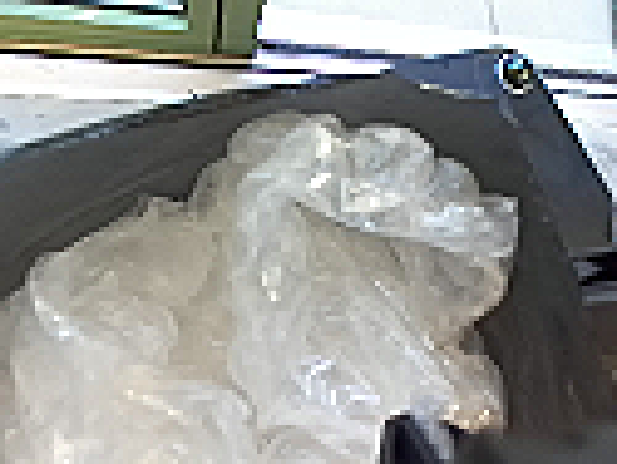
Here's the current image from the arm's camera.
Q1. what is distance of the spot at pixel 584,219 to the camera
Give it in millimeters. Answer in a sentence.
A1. From the lens, the spot at pixel 584,219 is about 542 millimeters away.

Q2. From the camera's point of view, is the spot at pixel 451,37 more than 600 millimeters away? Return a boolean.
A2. true

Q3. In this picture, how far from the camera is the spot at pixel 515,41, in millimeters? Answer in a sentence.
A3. Measured from the camera, the spot at pixel 515,41 is 1003 millimeters away.

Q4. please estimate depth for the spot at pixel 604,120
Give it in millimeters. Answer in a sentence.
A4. From the lens, the spot at pixel 604,120 is about 1025 millimeters away.

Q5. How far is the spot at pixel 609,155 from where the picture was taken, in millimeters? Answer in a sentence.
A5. The depth of the spot at pixel 609,155 is 1012 millimeters.

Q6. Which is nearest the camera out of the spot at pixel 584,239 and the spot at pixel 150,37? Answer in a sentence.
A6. Comparing the spot at pixel 584,239 with the spot at pixel 150,37, the nearer to the camera is the spot at pixel 584,239.

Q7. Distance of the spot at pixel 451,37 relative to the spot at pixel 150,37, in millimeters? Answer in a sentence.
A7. Measured in 3D, the distance from the spot at pixel 150,37 to the spot at pixel 451,37 is 614 millimeters.

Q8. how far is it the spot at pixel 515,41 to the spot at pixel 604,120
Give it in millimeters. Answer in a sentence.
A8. The vector from the spot at pixel 515,41 to the spot at pixel 604,120 has a length of 287 millimeters.

